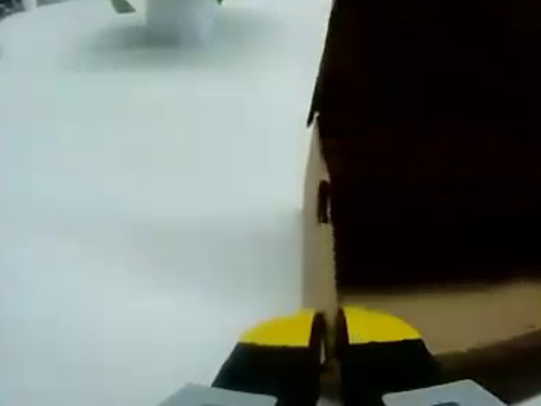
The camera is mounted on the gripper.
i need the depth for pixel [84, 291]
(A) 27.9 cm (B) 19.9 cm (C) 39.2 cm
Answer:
(B) 19.9 cm
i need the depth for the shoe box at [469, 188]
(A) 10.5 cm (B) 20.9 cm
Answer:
(B) 20.9 cm
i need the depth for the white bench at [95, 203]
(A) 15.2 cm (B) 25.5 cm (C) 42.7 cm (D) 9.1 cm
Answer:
(B) 25.5 cm
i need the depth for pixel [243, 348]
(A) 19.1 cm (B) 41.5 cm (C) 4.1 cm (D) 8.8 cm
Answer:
(D) 8.8 cm
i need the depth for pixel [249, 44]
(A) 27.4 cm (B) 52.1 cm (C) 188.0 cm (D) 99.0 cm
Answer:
(B) 52.1 cm
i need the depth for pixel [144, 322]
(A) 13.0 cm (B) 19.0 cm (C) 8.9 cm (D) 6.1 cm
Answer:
(B) 19.0 cm
